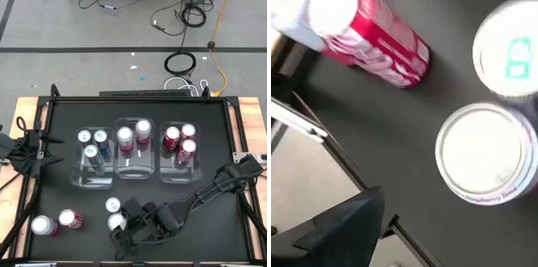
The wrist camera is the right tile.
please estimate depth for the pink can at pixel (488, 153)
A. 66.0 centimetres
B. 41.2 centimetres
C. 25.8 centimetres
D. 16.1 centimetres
D
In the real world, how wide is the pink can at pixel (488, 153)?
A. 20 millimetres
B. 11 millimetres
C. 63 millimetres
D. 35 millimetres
C
